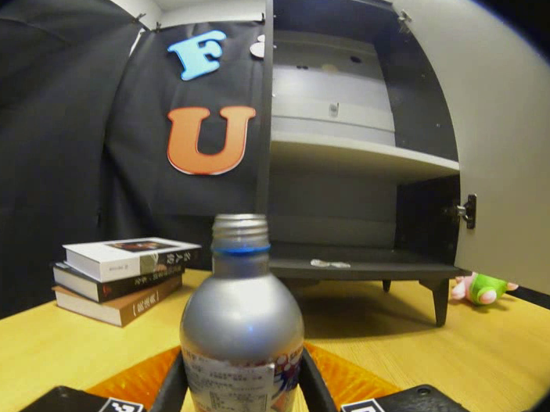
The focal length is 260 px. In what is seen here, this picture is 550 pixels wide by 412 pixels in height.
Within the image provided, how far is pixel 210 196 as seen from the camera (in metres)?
0.757

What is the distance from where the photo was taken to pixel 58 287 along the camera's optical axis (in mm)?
304

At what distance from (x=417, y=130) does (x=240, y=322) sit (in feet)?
1.966

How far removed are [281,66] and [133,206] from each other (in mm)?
697

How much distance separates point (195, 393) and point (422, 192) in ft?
1.808

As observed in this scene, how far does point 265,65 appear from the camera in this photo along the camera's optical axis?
332 mm

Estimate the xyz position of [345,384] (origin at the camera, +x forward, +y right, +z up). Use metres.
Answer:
(0.081, 0.035, -0.088)

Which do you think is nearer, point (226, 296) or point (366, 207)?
point (226, 296)

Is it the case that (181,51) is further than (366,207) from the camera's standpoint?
Yes

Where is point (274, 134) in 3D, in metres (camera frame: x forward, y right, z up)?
(0.328, 0.001, 0.111)

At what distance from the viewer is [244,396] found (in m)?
0.075

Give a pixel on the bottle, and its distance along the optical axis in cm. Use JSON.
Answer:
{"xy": [241, 344], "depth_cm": 8.1}

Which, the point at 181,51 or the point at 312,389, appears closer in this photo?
the point at 312,389

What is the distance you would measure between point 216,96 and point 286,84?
0.319 m

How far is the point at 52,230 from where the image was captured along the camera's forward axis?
530 mm

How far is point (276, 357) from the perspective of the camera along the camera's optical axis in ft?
0.272

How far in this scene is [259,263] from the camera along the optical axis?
105 millimetres

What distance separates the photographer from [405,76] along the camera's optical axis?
1.671ft
